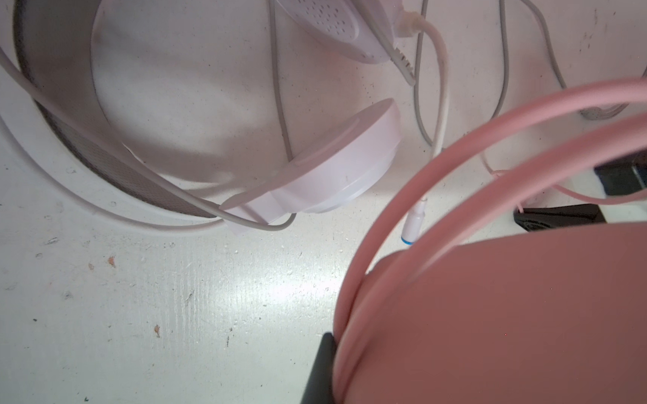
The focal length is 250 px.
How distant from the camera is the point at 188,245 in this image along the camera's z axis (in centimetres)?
21.0

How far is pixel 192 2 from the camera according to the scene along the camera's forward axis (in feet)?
0.588

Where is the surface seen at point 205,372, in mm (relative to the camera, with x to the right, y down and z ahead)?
(-107, 145, 236)

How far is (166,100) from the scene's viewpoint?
18.6 centimetres

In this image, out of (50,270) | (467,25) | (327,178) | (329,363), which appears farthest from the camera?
(467,25)

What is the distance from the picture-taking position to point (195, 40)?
7.25 inches

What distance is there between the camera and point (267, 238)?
0.228 m

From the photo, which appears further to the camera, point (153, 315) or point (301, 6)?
point (153, 315)

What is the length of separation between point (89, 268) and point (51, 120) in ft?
0.347

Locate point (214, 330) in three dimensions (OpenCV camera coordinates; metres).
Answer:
(-0.096, 0.107, 0.230)

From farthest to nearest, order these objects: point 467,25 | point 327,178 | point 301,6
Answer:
point 467,25 > point 301,6 > point 327,178

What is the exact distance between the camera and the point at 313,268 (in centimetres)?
24.7

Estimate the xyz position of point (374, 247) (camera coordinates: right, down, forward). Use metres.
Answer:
(0.015, 0.013, 0.074)

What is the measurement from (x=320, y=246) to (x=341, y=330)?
0.160m

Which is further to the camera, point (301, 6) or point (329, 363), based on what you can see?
point (301, 6)

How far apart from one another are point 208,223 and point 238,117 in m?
0.083

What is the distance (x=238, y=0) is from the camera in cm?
18.6

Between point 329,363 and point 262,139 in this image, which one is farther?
point 262,139

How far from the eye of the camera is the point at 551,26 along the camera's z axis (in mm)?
276

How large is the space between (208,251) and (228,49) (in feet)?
0.479

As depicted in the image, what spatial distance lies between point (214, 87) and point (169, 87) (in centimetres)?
2.9

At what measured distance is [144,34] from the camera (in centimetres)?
17.6

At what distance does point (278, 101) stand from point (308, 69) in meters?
0.036
